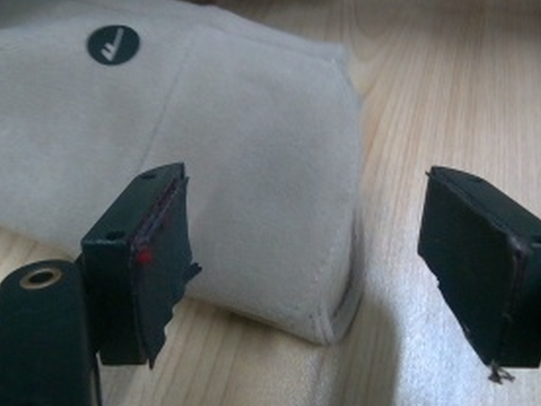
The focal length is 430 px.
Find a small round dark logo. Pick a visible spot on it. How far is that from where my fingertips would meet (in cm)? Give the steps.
Where the fingertips would meet: pixel (303, 210), depth ≈ 11.4 cm
Small round dark logo: pixel (114, 40), depth ≈ 12.1 cm
Forward = object depth - fingertip depth = 12.1 - 11.4 = 0.7 cm
Right of the fingertips ≈ -5.3 cm
Down from the fingertips ≈ -4.8 cm
Distance = √(forward² + right² + down²) = √(0.7² + (-5.3)² + (-4.8)²) = 7.2 cm
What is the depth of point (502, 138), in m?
0.150
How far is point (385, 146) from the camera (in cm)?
14.7
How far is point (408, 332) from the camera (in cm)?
11.3
